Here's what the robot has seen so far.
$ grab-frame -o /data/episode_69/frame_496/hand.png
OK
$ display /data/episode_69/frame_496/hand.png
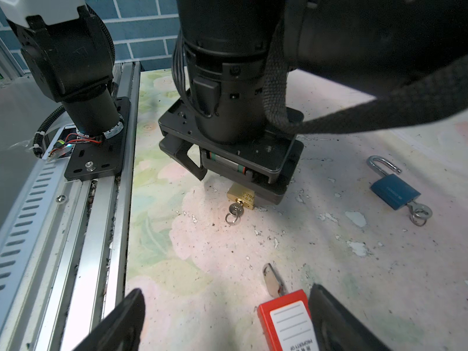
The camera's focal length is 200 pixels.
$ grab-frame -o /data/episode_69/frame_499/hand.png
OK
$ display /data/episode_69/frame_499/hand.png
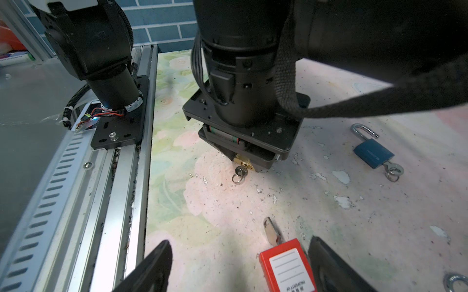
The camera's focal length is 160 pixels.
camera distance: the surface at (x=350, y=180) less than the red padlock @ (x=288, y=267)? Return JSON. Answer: {"result": false}
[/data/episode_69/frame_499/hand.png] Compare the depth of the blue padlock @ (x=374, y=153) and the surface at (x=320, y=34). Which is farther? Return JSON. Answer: {"result": "blue padlock @ (x=374, y=153)"}
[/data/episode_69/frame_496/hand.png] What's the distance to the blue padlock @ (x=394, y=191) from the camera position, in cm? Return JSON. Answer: {"result_cm": 23.6}
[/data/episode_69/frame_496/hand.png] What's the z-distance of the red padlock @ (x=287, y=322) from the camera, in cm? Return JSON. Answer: {"result_cm": 14.4}
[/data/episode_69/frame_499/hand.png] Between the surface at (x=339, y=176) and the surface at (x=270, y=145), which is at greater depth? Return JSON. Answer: {"result": "surface at (x=339, y=176)"}
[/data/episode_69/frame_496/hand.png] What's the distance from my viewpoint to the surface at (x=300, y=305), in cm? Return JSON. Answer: {"result_cm": 15.1}
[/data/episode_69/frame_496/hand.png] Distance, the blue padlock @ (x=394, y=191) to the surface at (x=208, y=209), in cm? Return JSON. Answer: {"result_cm": 21.4}
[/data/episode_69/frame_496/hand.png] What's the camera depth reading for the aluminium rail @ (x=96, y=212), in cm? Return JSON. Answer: {"result_cm": 22.5}
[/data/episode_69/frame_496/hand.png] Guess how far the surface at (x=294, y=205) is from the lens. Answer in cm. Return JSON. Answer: {"result_cm": 23.7}
